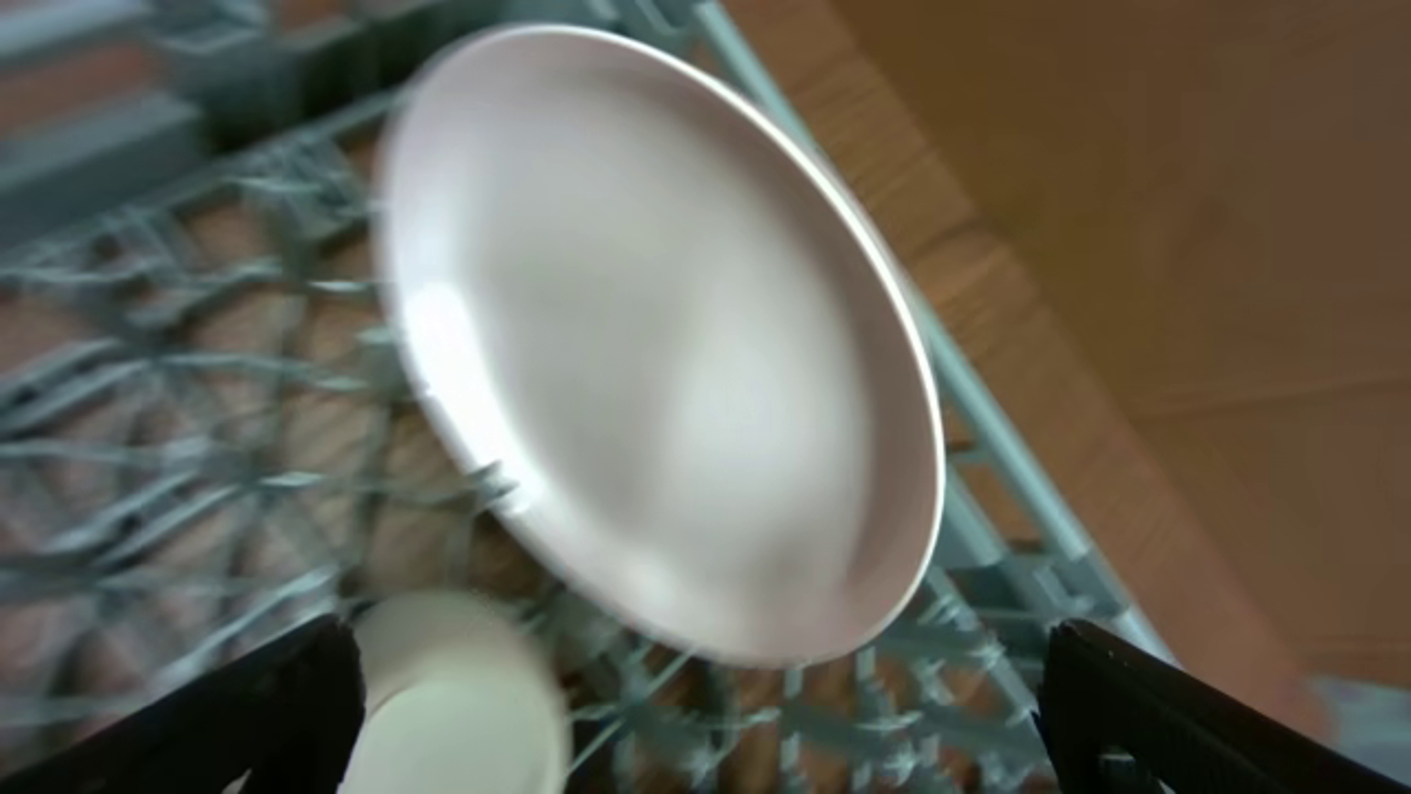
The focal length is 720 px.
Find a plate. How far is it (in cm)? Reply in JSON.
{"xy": [545, 179], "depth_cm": 18.9}
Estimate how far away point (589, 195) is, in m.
0.187
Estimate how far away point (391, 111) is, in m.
0.286
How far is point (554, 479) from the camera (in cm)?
22.9
